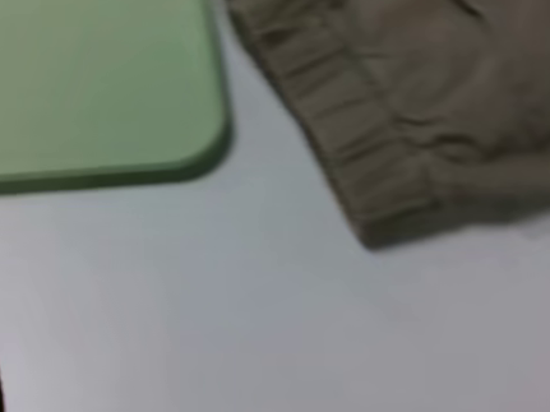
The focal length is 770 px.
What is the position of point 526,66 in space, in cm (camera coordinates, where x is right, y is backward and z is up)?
(13.6, -42.2, 7.5)

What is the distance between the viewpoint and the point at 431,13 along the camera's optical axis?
42.1 centimetres

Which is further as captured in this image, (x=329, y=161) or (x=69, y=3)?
(x=69, y=3)

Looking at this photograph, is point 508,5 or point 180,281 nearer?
point 180,281

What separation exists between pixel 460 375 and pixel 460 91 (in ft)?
0.46

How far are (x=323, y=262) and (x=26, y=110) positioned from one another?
0.18 m

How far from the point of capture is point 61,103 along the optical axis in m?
0.42

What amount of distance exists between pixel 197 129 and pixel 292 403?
0.15 metres

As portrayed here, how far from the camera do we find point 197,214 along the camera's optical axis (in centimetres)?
39.4

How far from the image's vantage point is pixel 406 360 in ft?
1.21

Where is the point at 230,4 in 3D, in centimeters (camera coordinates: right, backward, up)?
(-2.5, -43.2, 11.4)

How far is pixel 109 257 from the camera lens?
37.8 centimetres

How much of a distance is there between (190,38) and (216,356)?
0.19 m

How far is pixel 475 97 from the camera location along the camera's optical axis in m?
0.40

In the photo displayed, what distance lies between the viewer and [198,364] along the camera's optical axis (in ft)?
1.17

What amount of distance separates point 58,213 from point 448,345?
0.657 ft

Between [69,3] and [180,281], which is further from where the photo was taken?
[69,3]

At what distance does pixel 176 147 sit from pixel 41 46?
102mm

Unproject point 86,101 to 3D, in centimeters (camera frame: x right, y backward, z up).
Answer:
(-10.3, -41.9, 5.7)

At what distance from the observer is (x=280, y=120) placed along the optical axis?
0.43 m

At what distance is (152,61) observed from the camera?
43.7cm
